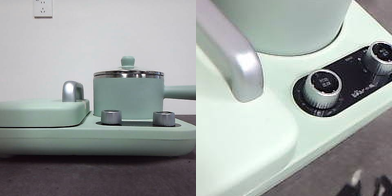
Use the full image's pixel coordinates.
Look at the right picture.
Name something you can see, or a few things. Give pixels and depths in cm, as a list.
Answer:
- steamer [271, 2]: 37.3 cm

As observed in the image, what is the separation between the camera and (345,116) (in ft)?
1.319

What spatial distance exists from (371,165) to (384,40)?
5.53 inches

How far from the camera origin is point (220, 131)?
12.86 inches

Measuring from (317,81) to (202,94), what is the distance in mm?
103

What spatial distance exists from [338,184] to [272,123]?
4.70 inches

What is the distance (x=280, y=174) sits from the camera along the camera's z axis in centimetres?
35.8

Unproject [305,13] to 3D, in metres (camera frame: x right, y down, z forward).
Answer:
(0.010, -0.075, 0.386)

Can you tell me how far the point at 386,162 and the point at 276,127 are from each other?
160 mm

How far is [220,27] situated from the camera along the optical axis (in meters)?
0.339

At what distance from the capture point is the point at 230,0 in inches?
15.36

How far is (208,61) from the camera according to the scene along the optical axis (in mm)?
361

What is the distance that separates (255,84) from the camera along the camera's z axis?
337 mm

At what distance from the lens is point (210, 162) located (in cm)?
31.2

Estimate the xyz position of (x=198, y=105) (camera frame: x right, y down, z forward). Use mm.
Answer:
(-69, 5, 336)
